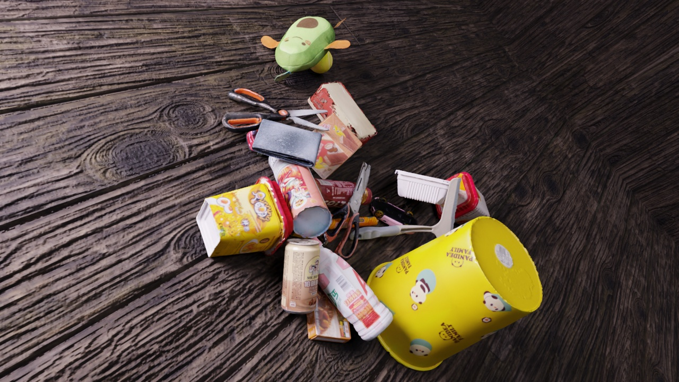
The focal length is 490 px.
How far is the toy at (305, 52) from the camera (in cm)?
117.3
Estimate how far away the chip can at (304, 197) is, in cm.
89.0
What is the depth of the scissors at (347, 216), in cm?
98.3
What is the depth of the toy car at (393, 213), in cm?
111.6
